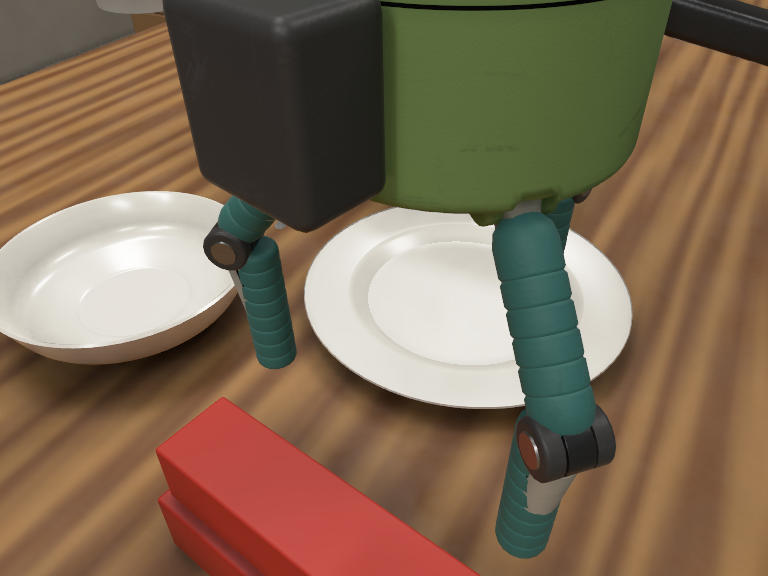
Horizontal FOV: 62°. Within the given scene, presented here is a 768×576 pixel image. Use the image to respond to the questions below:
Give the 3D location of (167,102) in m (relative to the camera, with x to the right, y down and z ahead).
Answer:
(-0.289, -0.248, 0.847)

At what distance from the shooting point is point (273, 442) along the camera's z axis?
311mm

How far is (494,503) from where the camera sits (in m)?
0.380

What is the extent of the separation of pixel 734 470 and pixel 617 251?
23.5 cm

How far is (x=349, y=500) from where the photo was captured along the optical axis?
0.938 feet

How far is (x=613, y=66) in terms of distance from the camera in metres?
0.111

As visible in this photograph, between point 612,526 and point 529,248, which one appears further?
point 612,526

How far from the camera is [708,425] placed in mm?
425

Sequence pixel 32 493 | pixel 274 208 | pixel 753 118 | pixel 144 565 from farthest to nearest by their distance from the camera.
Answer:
pixel 753 118, pixel 32 493, pixel 144 565, pixel 274 208

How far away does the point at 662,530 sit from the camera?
0.366m

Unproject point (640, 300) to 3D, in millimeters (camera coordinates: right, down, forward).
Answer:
(213, 10, 526)

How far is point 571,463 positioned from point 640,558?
27.6 centimetres

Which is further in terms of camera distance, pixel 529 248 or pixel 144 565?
pixel 144 565

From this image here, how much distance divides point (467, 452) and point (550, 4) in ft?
1.133

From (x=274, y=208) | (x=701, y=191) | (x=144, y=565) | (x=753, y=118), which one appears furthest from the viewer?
(x=753, y=118)

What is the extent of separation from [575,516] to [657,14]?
1.065ft

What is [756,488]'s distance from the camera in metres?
0.387

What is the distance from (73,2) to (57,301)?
354.5cm

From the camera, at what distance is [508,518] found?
0.155m

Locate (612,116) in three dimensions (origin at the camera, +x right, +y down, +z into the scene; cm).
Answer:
(4.3, -3.2, 11.8)

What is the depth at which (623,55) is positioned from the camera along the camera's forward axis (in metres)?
0.111

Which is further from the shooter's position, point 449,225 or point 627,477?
point 449,225

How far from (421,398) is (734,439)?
20.7cm
